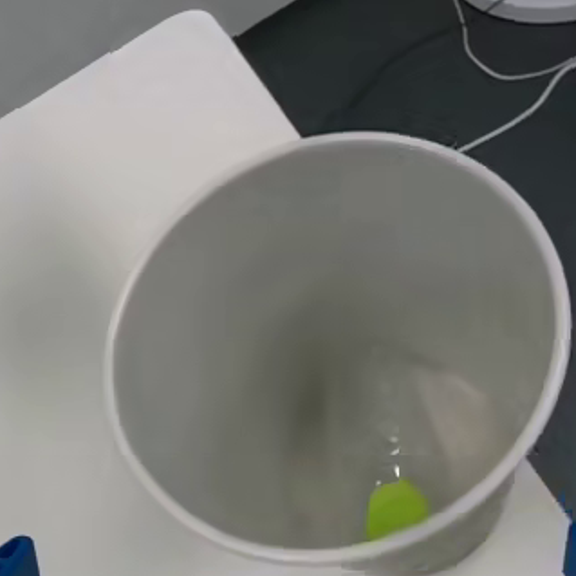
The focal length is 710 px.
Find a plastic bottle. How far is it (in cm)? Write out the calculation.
Position in the image: (394, 493)
Opposite edges: (374, 444), (437, 445)
Size in the image = √((437 − 374)² + (445 − 444)²) = 63 px
True size ≈ 4.5 cm
Depth = focal length × true size / size in the image = 710 × 4.5 / 63 = 50.7 cm
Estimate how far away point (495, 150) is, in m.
1.491
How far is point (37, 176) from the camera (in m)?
0.748
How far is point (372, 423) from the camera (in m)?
0.526
